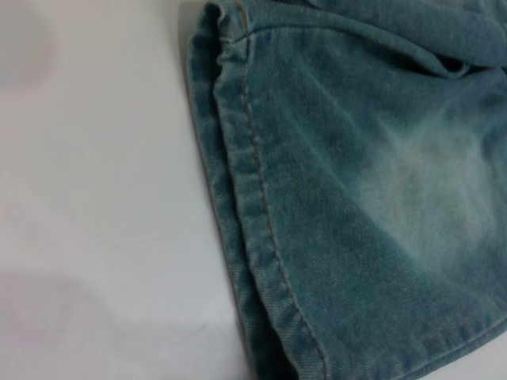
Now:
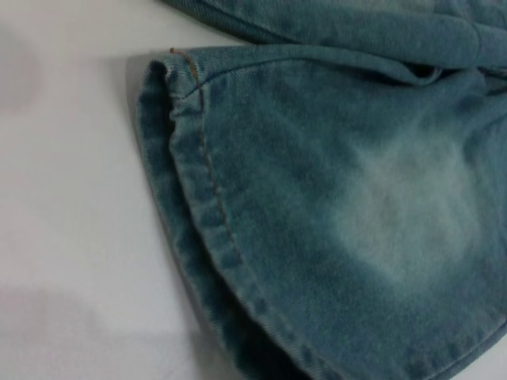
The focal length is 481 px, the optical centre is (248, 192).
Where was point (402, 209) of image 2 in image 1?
[424, 190]
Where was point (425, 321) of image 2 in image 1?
[439, 299]
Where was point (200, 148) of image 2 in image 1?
[241, 97]
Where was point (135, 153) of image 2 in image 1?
[183, 93]
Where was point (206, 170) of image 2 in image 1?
[246, 118]
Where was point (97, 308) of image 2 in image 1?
[139, 231]
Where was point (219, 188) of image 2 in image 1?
[257, 138]
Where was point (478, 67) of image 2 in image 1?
[502, 68]
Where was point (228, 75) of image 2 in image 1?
[273, 31]
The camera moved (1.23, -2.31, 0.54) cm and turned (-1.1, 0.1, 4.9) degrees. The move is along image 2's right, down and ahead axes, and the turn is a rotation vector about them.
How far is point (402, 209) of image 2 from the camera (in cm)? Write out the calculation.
Match in image 1: (424, 190)
Lens distortion: small
Without the rotation = (424, 190) rotated by (1.1, -0.1, -4.9) degrees = (422, 166)
Shift in y = 166 - 209 = -43 px
Pixels from centre = 166 - 192 = -26 px
Depth = (focal length * move down - pixels from centre * move ahead) / shift = (481 * (-2.31) - (-26) * 0.54) / (-43) = (-1111.11 - (-14.04)) / (-43) = -1097.07 / (-43) = 25.5 cm
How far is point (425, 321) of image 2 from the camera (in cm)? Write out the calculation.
Match in image 1: (439, 299)
Lens distortion: small
Without the rotation = (439, 299) rotated by (1.1, -0.1, -4.9) degrees = (445, 273)
Shift in y = 273 - 321 = -48 px
Pixels from centre = 273 - 192 = 81 px
Depth = (focal length * move down - pixels from centre * move ahead) / shift = (481 * (-2.31) - 81 * 0.54) / (-48) = (-1111.11 - 43.74) / (-48) = -1154.85 / (-48) = 24.1 cm
